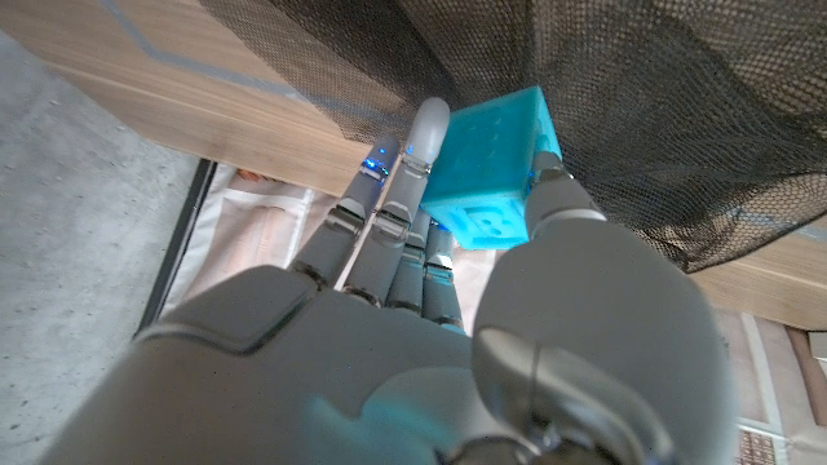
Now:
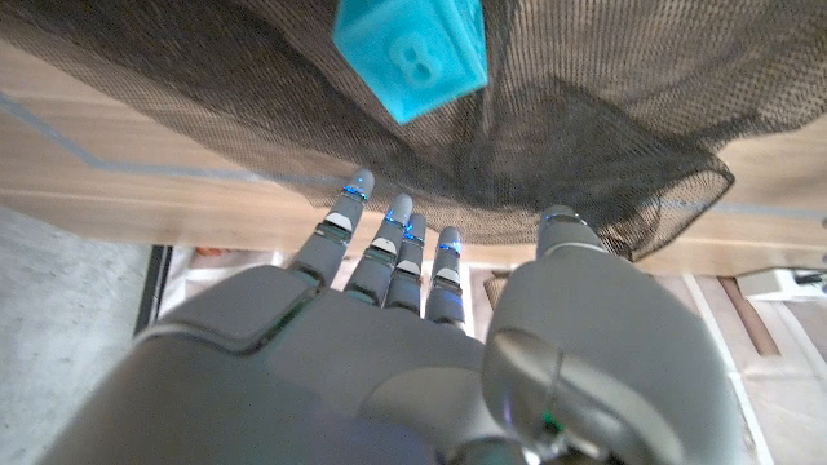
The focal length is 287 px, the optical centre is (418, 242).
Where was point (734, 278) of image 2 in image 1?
[807, 332]
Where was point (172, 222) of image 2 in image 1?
[219, 136]
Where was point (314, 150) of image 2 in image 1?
[354, 69]
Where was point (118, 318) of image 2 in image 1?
[162, 220]
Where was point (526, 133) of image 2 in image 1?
[593, 81]
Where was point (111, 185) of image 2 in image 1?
[165, 81]
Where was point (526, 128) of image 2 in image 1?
[594, 74]
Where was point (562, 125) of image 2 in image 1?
[640, 77]
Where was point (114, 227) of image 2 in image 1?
[167, 131]
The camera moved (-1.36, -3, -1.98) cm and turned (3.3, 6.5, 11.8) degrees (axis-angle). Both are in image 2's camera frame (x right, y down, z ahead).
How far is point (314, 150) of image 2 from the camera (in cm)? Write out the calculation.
Match in image 1: (354, 69)
Lens distortion: small, but non-square pixels can throw off triangulation
Estimated depth ≈ 27.7 cm
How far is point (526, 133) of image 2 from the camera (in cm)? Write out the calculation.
Match in image 1: (593, 81)
Lens distortion: small, but non-square pixels can throw off triangulation
Estimated depth ≈ 24.4 cm
